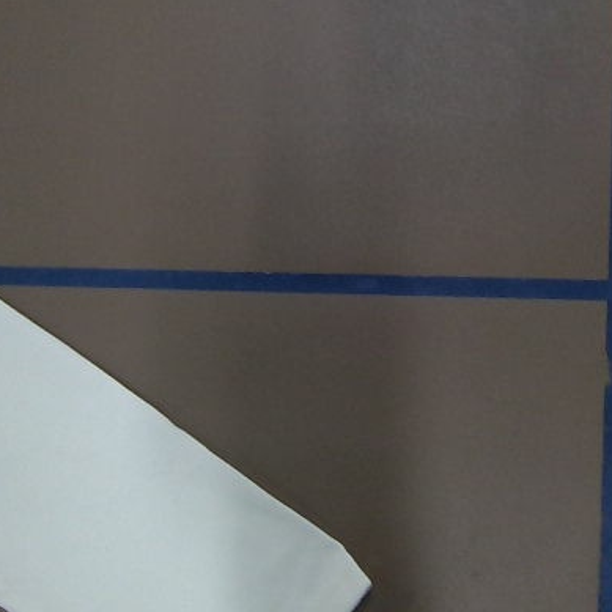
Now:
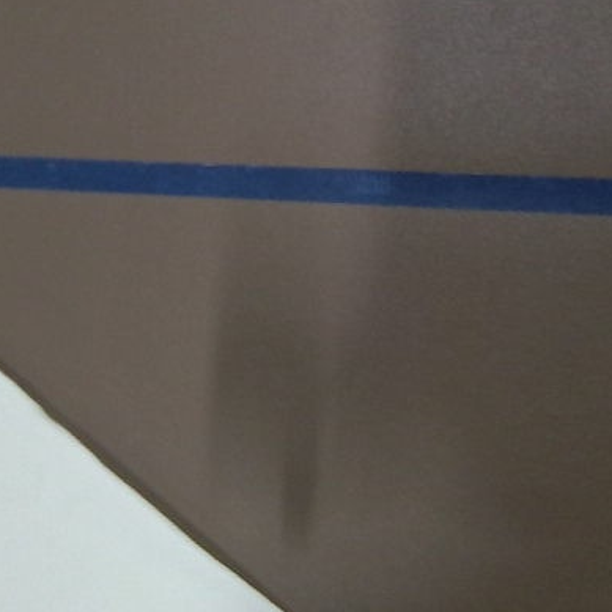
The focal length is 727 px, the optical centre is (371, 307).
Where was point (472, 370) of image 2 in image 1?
[294, 330]
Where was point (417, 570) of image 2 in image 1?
[257, 436]
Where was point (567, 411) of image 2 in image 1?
[342, 354]
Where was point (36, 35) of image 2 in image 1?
[55, 118]
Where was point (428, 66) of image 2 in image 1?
[282, 161]
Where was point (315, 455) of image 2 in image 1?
[205, 372]
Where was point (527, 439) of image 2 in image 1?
[321, 368]
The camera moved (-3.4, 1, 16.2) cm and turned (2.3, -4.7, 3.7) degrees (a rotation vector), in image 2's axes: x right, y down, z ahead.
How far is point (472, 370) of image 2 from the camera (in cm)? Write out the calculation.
In image 1: (294, 330)
Lens distortion: small
Corrected for the turn = (294, 330) rotated by (-2.3, 4.7, -3.7) degrees = (356, 362)
Parallax in x = 356 - 472 = -116 px
Pixels from centre = 356 - 371 = -15 px
Depth = (focal length * move right - pixels from centre * move ahead) / parallax = (727 * (-3.4) - (-15) * 16.2) / (-116) = (-2471.8 - (-243)) / (-116) = -2228.8 / (-116) = 19.2 cm
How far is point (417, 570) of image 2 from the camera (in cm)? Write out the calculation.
In image 1: (257, 436)
Lens distortion: small
Corrected for the turn = (257, 436) rotated by (-2.3, 4.7, -3.7) degrees = (326, 470)
Parallax in y = 470 - 570 = -100 px
Pixels from centre = 470 - 307 = 163 px
Depth = (focal length * move down - pixels from centre * move ahead) / parallax = (727 * 1 - 163 * 16.2) / (-100) = (727 - 2640.6) / (-100) = -1913.6 / (-100) = 19.1 cm
